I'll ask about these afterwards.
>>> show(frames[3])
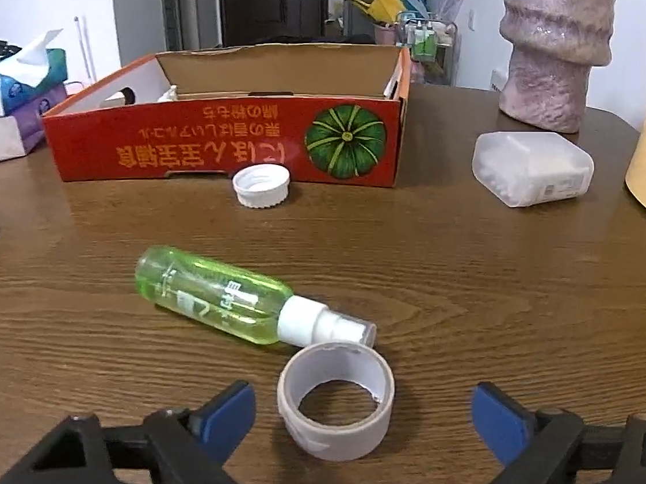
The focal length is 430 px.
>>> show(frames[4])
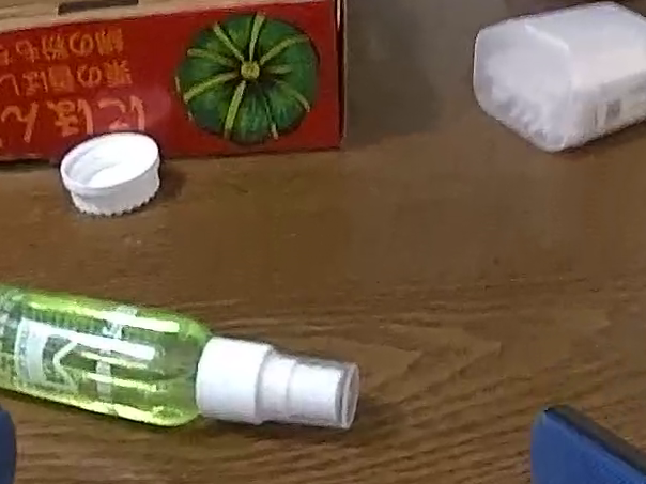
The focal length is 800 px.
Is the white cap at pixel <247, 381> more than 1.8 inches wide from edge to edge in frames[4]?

No

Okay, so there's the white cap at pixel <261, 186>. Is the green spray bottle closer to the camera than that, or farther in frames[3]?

Closer

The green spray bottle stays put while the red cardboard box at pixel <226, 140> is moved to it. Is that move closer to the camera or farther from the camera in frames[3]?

Closer

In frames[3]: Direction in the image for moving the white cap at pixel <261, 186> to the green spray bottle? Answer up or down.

Down

